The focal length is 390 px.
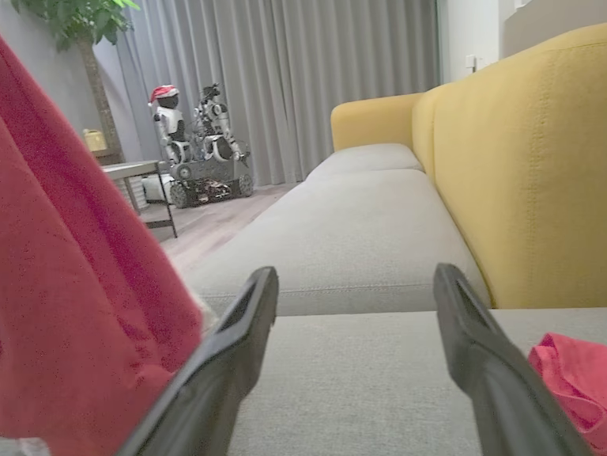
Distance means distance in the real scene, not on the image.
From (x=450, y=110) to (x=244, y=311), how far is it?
3.557ft

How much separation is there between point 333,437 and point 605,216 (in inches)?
17.32

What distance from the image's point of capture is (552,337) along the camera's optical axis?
24.5cm

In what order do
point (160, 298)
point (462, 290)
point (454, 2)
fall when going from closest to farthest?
point (462, 290)
point (160, 298)
point (454, 2)

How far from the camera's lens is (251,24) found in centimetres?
365.6

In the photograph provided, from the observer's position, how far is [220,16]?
12.104 ft

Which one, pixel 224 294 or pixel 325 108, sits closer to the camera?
pixel 224 294

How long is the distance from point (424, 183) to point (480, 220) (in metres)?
0.616

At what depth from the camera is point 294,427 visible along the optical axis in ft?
0.924

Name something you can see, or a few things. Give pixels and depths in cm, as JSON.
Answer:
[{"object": "red garment", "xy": [10, 246], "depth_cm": 23.6}]

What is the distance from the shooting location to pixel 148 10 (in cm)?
381.0

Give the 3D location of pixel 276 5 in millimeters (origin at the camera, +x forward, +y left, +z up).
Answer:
(3573, 232, 1965)

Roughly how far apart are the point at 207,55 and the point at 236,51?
0.925 ft

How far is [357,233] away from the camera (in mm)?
769

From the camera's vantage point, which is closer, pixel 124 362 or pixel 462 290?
pixel 462 290

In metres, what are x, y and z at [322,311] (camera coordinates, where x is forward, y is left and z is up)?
(0.627, -0.030, -0.135)

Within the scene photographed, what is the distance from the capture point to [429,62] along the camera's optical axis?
11.226 feet

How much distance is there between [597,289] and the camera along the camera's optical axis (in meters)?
0.483
